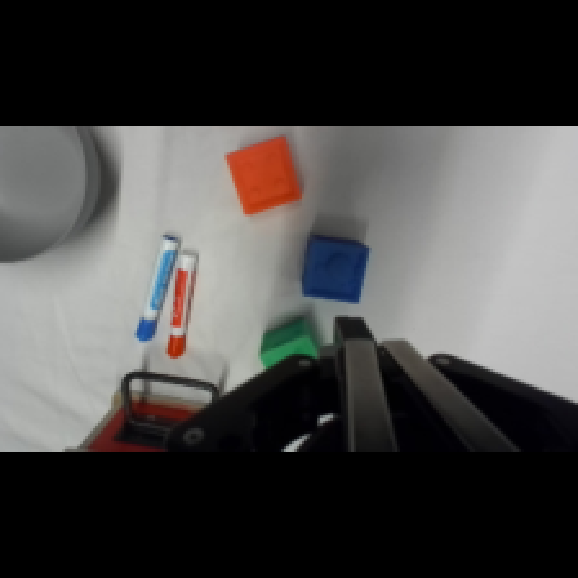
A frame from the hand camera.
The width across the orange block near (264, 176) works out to 52 mm.
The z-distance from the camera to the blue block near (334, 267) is 283 mm.
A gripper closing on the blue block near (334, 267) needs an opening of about 54 mm.
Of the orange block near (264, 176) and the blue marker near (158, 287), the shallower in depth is the orange block.
